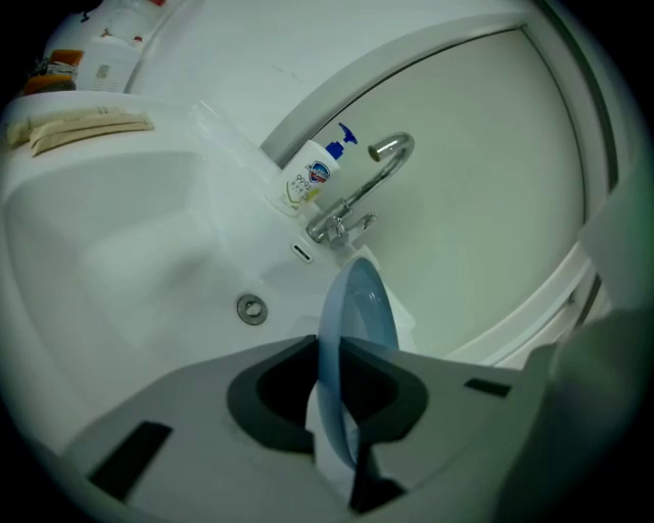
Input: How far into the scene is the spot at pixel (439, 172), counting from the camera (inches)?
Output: 16.5 inches
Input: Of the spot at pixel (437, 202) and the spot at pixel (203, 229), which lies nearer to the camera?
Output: the spot at pixel (203, 229)
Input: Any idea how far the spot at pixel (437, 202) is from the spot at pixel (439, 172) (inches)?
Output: 4.3 inches
